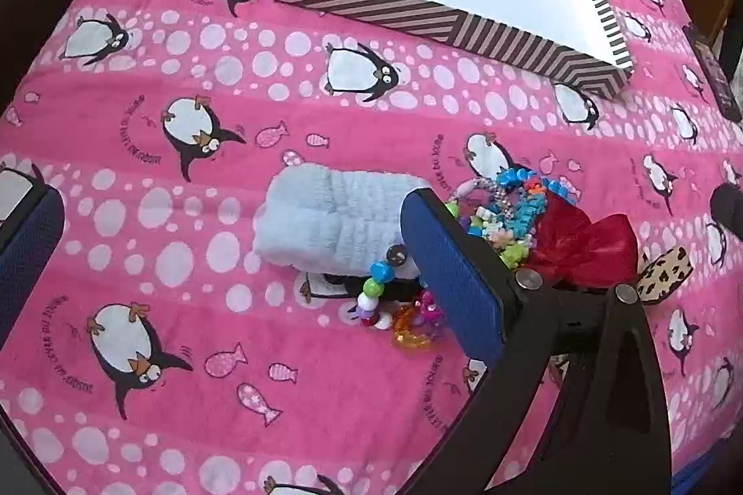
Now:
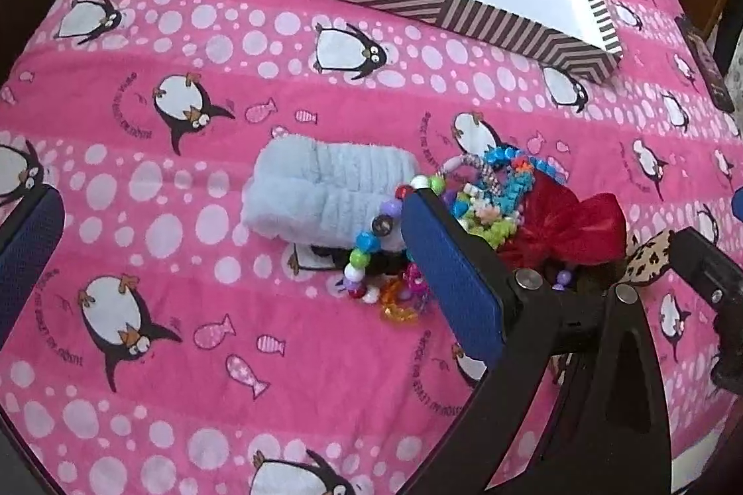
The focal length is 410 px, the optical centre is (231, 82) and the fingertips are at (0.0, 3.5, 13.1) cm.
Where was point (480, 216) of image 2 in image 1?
[493, 240]
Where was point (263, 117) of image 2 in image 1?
[274, 141]
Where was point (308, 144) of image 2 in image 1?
[322, 173]
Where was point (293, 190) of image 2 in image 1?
[307, 221]
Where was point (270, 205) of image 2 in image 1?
[284, 235]
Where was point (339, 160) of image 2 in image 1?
[354, 188]
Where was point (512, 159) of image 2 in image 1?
[525, 180]
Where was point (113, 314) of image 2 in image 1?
[123, 343]
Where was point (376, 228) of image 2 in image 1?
[390, 259]
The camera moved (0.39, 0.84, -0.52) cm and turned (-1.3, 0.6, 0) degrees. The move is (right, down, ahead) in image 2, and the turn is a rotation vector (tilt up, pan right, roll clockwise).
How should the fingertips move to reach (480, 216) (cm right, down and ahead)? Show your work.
Match in image 1: (493, 240)
Lens distortion: too large to triangulate
Depth by eye ≈ 18.0 cm
Right of the camera ≈ 13.2 cm
Down from the camera ≈ 7.1 cm
From the fingertips = (right, down, depth) - fingertips = (13.2, 7.1, 18.0) - (0.0, 3.5, 13.1) = (13.2, 3.6, 4.9) cm
Between the fingers? no
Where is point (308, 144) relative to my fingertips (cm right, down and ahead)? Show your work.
Match in image 1: (322, 173)
Lens distortion: too large to triangulate
Depth by eye ≈ 18.2 cm
Right of the camera = (x - centre x) × depth / focal length = (308 - 231) × 18.2 / 410 = 3.4 cm
Down from the camera = (y - centre y) × depth / focal length = (144 - 82) × 18.2 / 410 = 2.8 cm
From the fingertips = (right, down, depth) - fingertips = (3.4, 2.8, 18.2) - (0.0, 3.5, 13.1) = (3.4, -0.7, 5.1) cm
Between the fingers? no
